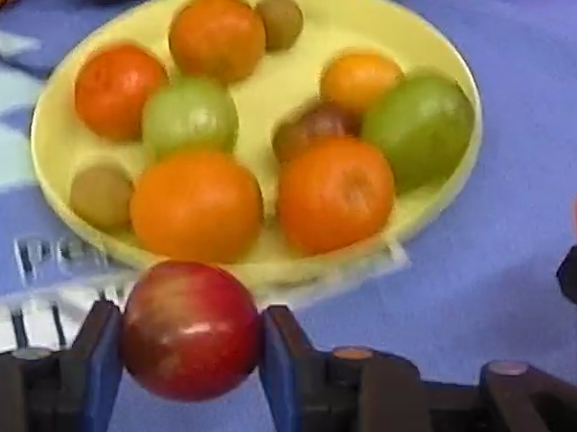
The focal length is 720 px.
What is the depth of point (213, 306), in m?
0.139
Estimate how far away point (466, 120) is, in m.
0.251
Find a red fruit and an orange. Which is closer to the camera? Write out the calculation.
Red fruit: at (188, 321), depth ≈ 13.7 cm
Orange: at (198, 204), depth ≈ 22.9 cm
Compare the depths: 13.7 < 22.9
Closer to the camera: red fruit
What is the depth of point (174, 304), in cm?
14.0
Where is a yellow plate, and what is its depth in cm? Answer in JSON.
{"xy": [342, 18], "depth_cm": 34.5}
